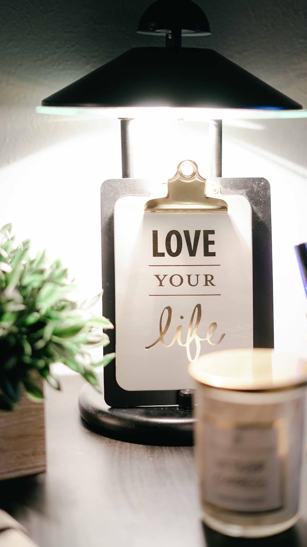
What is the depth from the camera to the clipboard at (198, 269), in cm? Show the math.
Edge pixels: (176, 170), (176, 404)
Actual size across the line of sight: about 29.5 cm
Size in the image = 404 - 170 = 234 px
Focal length: about 540 px
Depth = focal length * actual size / size in the image = 540 * 29.5 / 234 = 68.1 cm
